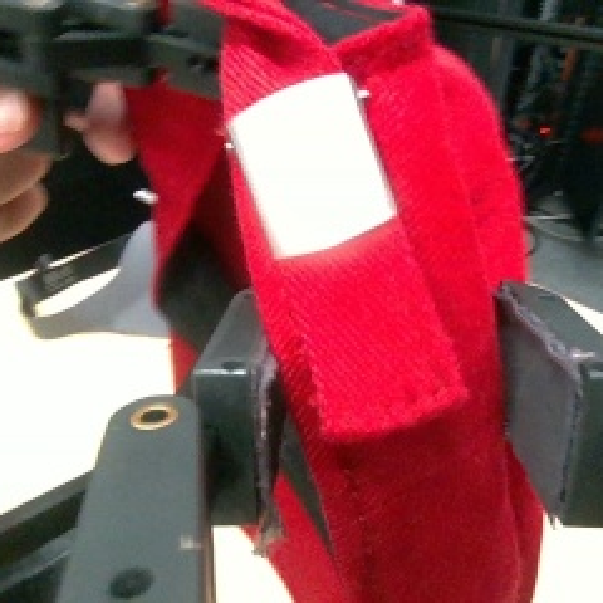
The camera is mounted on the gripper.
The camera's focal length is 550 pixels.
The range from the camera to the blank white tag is 9.7 centimetres.
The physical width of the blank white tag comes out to 2.3 centimetres.
